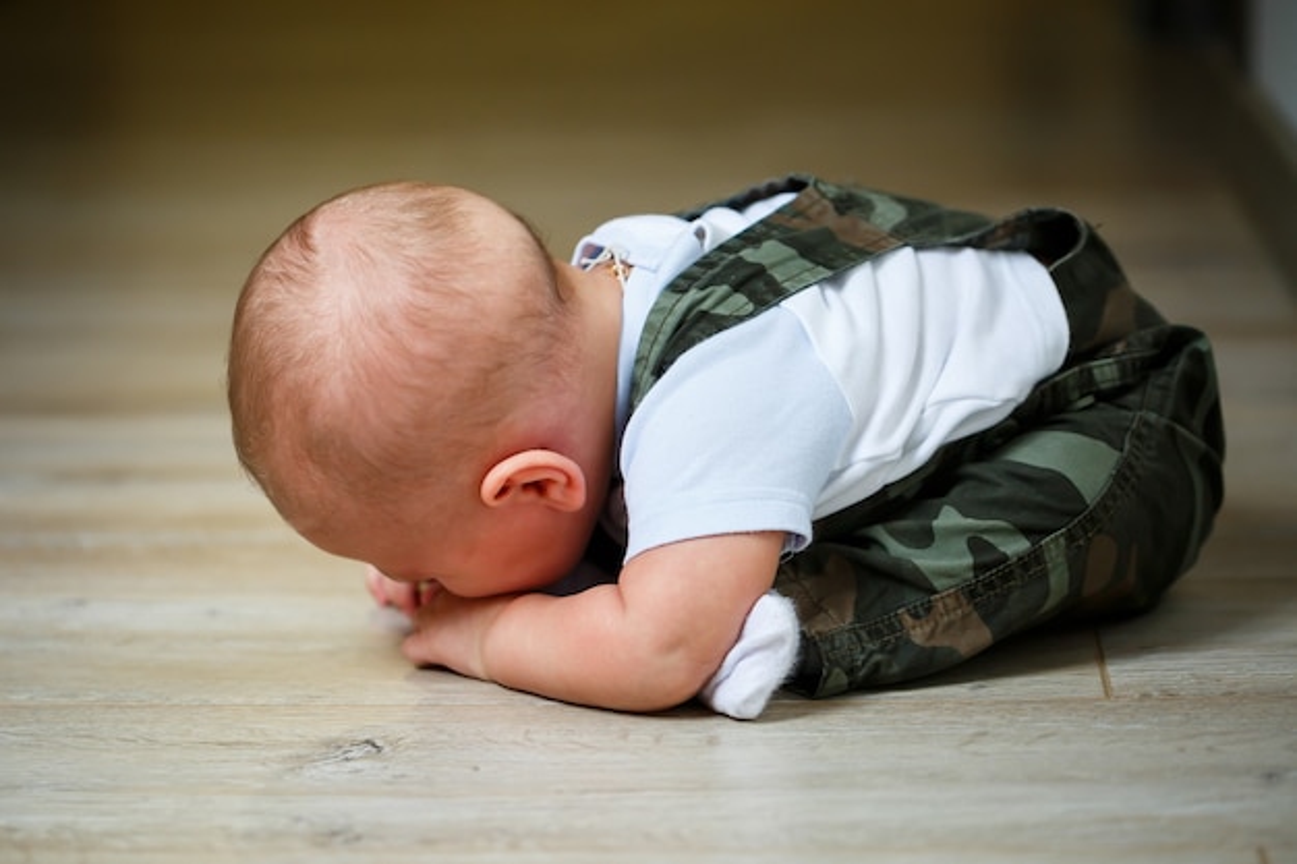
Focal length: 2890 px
Q: Tell me how far into the scene the baby near 717,434 sits, measured from the camera. Answer in centimeters. Format: JSON
A: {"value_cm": 107.6}
Q: How far from the camera would you say the camouflage overall near 1001,483 is in centimeters? Format: JSON
A: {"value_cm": 114.7}
Q: From where this photo was taken, how far away is the white sock near 757,659 in centimeters? Format: JSON
A: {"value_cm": 108.0}
Q: Estimate depth: the spot at pixel 666,255. Answer in centimeters. Format: JSON
A: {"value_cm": 115.1}
Q: The white sock near 757,659 is how far from the camouflage overall near 1001,483 in centimeters? Format: JSON
A: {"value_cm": 13.6}
Q: How much distance separates the camera from the spot at pixel 939,695 in centimeters? Format: JSON
A: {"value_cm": 111.0}
